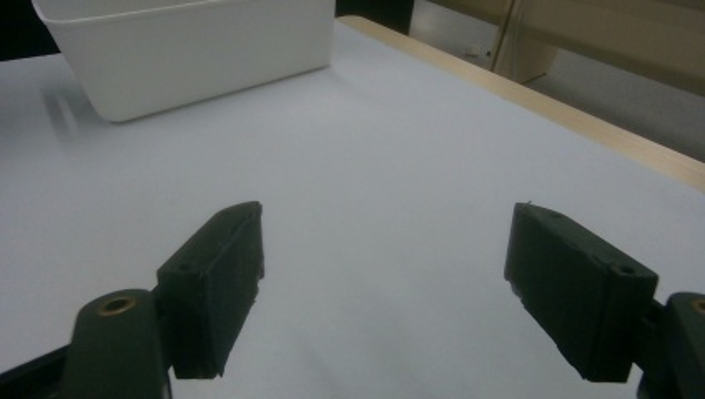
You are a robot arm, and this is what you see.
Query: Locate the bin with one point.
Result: <192, 50>
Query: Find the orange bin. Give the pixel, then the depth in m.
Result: Orange bin not found.
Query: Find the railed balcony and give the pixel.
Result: No railed balcony in this image.
